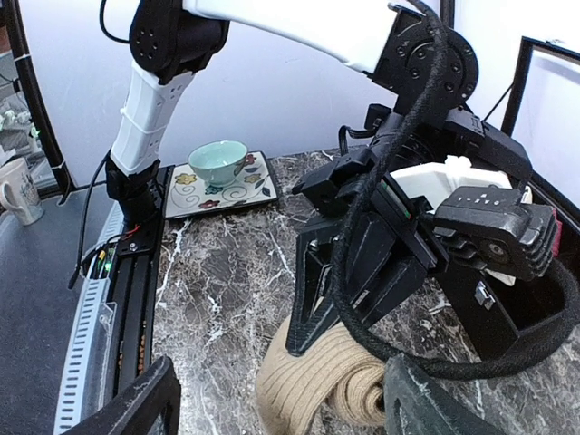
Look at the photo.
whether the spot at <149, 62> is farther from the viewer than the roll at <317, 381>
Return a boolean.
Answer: true
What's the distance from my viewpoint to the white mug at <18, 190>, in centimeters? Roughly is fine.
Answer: 51
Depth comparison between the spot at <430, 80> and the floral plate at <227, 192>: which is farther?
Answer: floral plate at <227, 192>
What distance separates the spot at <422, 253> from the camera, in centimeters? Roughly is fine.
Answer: 16
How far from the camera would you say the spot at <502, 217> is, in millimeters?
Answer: 94
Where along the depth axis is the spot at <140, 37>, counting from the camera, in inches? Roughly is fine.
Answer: 10
